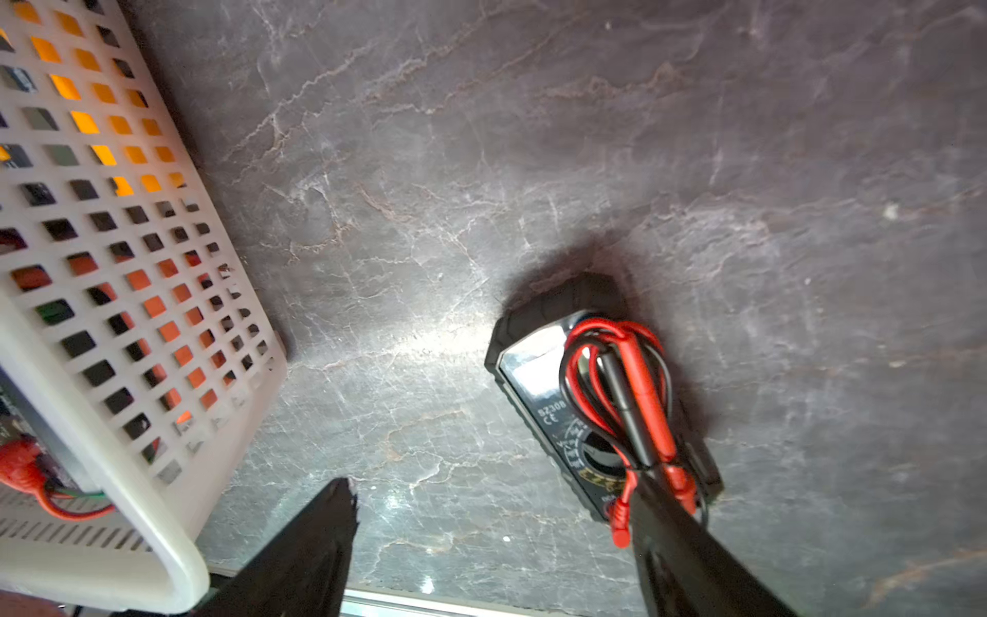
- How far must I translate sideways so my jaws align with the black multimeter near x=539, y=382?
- 2.1cm to the right, more or less.
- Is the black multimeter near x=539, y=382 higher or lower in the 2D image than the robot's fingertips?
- In the 2D image, the black multimeter near x=539, y=382 appears higher than the robot's fingertips.
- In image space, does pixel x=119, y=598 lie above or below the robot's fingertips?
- Pixel x=119, y=598 appears below the robot's fingertips in the 2D image.
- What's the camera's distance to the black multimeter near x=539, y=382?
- About 14.8cm.
